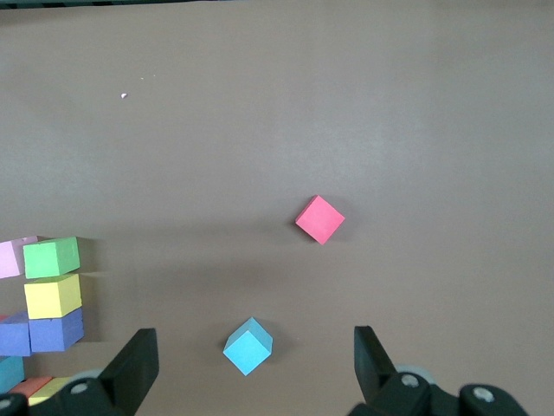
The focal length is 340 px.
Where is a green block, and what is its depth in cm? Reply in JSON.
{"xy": [50, 257], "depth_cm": 56.3}
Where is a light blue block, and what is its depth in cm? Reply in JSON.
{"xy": [248, 346], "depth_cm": 57.3}
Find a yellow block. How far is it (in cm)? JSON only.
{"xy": [53, 296], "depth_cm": 57.3}
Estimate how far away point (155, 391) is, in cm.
64.6
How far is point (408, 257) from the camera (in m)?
0.614
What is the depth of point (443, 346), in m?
0.623
